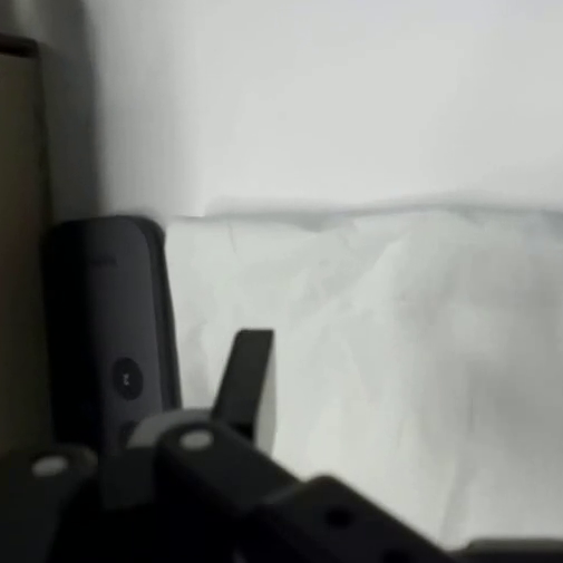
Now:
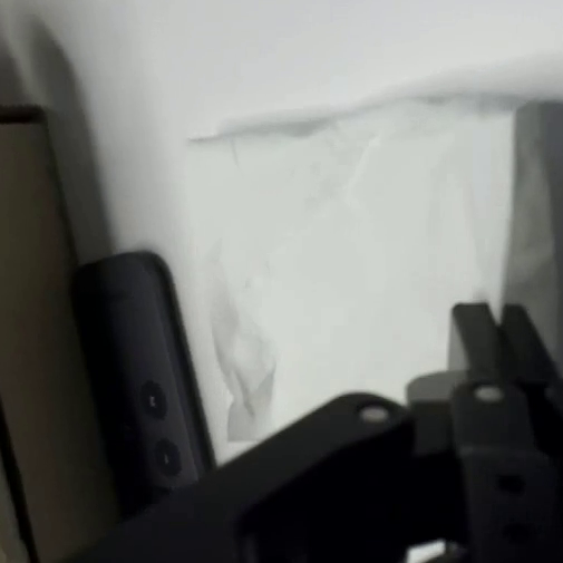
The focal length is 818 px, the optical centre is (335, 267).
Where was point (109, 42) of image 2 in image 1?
out of view
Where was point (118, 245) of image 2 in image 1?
[108, 206]
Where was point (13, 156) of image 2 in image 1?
[2, 90]
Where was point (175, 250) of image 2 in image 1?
[177, 222]
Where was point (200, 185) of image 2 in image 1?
[224, 158]
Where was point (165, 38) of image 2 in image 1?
out of view
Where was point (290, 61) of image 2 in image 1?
[357, 45]
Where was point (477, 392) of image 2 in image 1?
on the gripper
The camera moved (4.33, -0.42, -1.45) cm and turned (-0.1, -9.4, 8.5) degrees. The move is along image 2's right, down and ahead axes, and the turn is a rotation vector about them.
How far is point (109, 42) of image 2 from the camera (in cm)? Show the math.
Same point in image 1: out of view, so can't triangulate
Depth ~ 26.7 cm
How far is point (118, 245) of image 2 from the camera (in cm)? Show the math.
Same point in image 1: (108, 206)
Lens distortion: small
Without the rotation = (108, 206) rotated by (0.1, 9.4, -8.5) degrees = (241, 230)
Disparity in x = 241 - 118 = 123 px
Pixels from centre = 241 - 335 = -94 px
Depth = (focal length * move right - pixels from centre * move ahead) / disparity = (818 * 4.33 - (-94) * (-1.45)) / 123 = (3541.94 - 136.3) / 123 = 3405.64 / 123 = 27.7 cm
